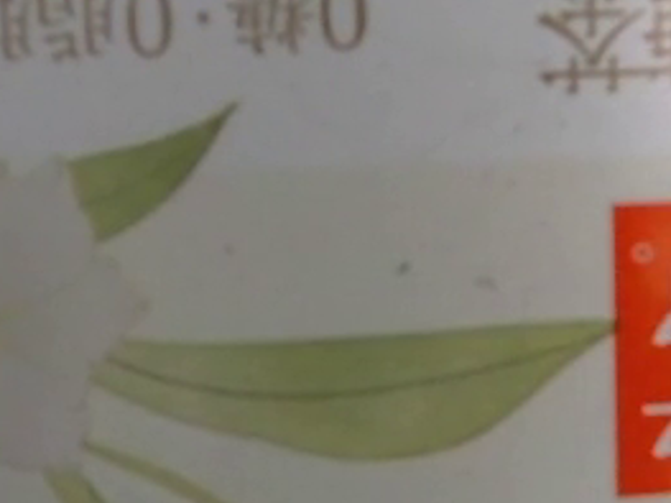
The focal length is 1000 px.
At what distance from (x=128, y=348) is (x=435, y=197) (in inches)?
0.66

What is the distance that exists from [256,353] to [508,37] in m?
0.019

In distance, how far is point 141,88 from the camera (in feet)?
0.159

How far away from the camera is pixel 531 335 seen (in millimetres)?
48

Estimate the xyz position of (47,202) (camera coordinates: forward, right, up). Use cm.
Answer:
(5.0, -1.4, 0.2)

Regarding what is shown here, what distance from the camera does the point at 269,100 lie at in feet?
0.157

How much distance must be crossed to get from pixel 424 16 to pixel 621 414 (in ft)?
0.070

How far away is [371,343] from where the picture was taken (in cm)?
4.8

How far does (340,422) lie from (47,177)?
0.061ft

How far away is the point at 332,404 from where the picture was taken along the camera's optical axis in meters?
0.049

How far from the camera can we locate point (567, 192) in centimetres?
4.8

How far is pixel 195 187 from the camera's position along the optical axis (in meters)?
0.049

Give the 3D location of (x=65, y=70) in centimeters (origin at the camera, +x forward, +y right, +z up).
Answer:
(4.9, -1.3, 0.9)

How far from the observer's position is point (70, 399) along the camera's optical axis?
0.050m

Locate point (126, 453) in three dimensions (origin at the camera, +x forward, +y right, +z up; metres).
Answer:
(0.050, -0.010, -0.010)

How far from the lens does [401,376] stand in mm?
48

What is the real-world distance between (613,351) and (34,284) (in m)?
0.028
